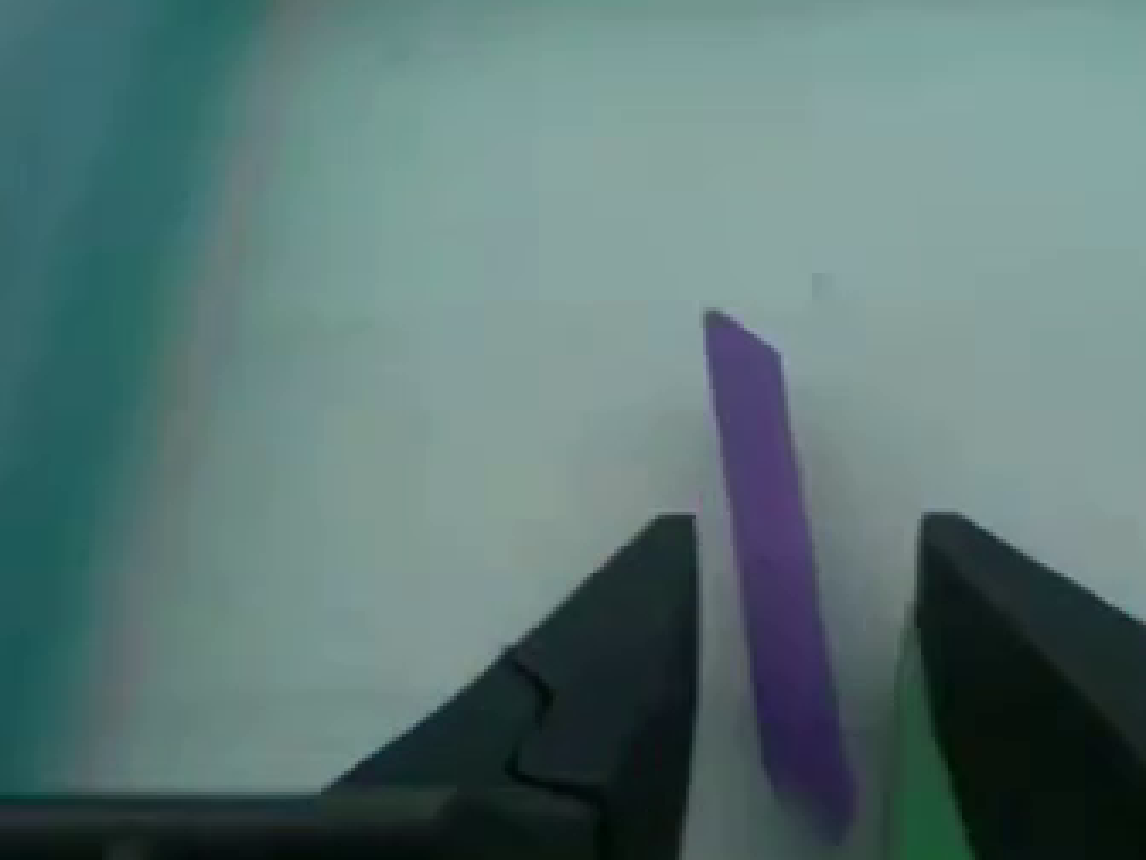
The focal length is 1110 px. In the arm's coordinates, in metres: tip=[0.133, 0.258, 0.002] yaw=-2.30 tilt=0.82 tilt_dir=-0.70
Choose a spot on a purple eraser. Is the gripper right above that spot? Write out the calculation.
Purple eraser: pixel (772, 568)
Spot straight below the gripper: (808, 607)
Gap right in the picture ≈ -0.004 m
Gap up in the picture ≈ 0.004 m
Picture right, in the arm's axes = (cos(yaw), sin(yaw)) = (cos(-2.30), sin(-2.30)) = (-0.666, -0.746)
Picture up, in the arm's axes = (-sin(yaw), cos(yaw)) = (0.746, -0.666)
Move = gap right · picture right + gap up · picture up = -0.004 · (-0.666, -0.746) + 0.004 · (0.746, -0.666) = (0.006, 0.000) m
New position = tip + move = (0.133, 0.258) + (0.006, 0.000) = (0.139, 0.258) m
Distance to move = √(0.006² + 0.000²) = 0.006 m
Lined up (within 0.02 m)? 0.006 < 0.02, so yes
